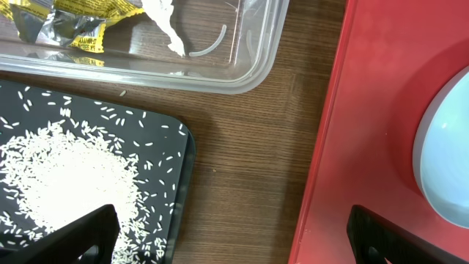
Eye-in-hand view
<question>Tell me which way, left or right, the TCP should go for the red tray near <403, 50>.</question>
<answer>I'd say right.</answer>
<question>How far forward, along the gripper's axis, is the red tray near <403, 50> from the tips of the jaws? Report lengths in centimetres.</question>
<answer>Roughly 15.3 cm.</answer>
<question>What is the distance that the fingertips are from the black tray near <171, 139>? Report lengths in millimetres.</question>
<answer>approx 134 mm</answer>
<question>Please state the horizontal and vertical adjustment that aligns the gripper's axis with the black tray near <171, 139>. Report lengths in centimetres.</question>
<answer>It's 5.6 cm to the left and 2.7 cm down in the gripper's frame.</answer>
